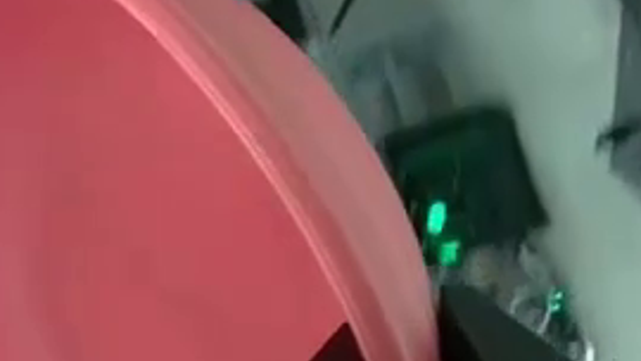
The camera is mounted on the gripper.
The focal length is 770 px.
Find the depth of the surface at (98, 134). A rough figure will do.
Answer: about 5 inches
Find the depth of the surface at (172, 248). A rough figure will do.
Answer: about 5 inches
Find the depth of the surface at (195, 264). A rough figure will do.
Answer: about 5 inches
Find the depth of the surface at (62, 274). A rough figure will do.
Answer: about 6 inches
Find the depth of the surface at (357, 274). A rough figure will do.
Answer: about 3 inches
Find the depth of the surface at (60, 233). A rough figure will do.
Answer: about 6 inches
